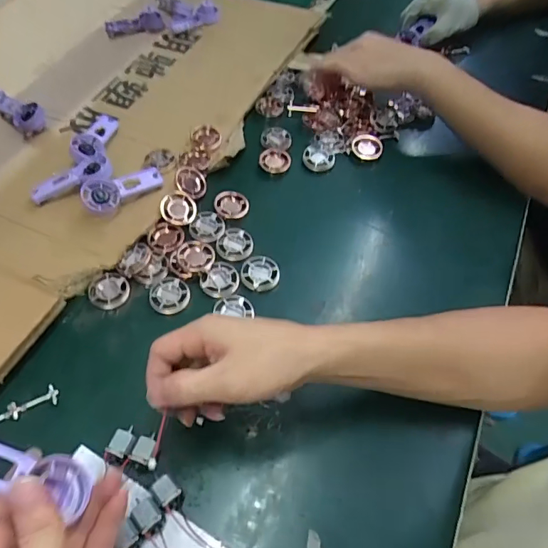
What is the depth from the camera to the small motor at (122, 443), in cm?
37.6
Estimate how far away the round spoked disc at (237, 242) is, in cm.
50.7
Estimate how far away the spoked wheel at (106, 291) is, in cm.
47.0
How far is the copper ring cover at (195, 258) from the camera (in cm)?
48.6
